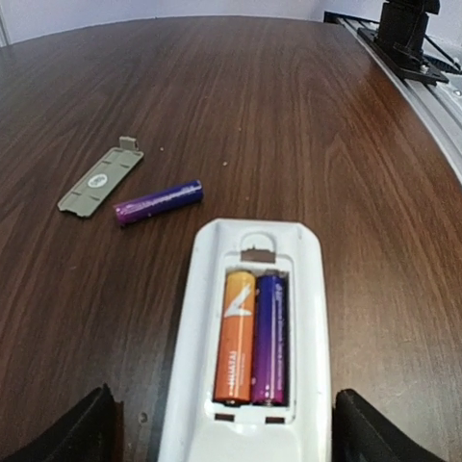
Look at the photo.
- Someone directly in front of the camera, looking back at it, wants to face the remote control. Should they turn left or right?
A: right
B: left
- B: left
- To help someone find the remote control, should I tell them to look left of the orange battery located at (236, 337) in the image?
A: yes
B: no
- B: no
